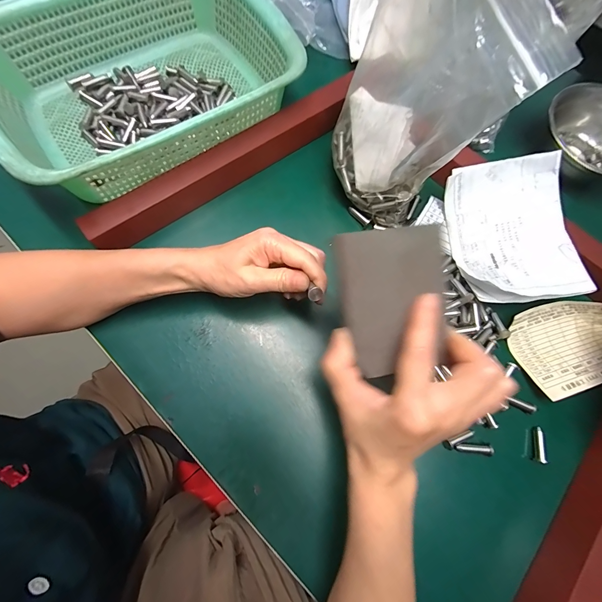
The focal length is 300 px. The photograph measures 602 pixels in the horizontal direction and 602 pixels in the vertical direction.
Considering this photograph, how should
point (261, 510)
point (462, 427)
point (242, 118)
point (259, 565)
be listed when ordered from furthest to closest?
point (242, 118)
point (261, 510)
point (259, 565)
point (462, 427)

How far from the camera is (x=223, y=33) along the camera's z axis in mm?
378

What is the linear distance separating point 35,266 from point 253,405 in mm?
213

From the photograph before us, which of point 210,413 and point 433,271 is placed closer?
point 433,271

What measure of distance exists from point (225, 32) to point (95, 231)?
0.310m

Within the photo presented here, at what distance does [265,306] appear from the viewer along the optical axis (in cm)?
29.9

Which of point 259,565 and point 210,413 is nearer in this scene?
point 259,565

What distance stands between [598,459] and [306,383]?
267mm

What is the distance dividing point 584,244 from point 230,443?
0.393 m

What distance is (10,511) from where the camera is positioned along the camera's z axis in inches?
6.97

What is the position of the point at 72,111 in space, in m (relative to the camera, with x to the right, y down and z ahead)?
(-0.258, -0.214, 0.336)

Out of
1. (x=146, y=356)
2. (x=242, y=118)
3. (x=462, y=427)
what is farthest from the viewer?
(x=242, y=118)

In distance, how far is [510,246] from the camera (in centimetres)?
30.8

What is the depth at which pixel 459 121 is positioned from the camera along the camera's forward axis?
0.195 m

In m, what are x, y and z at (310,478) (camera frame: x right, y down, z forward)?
(0.008, 0.156, 0.262)

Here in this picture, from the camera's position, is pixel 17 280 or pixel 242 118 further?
pixel 242 118

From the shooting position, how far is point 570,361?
29.9cm

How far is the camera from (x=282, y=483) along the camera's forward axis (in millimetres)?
258

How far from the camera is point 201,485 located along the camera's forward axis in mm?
514

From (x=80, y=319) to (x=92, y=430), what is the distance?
188mm

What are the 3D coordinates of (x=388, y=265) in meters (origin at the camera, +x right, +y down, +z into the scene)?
(0.057, -0.023, 0.194)

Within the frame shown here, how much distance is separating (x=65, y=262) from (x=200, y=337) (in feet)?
0.410

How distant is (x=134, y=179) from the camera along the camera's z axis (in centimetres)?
29.2
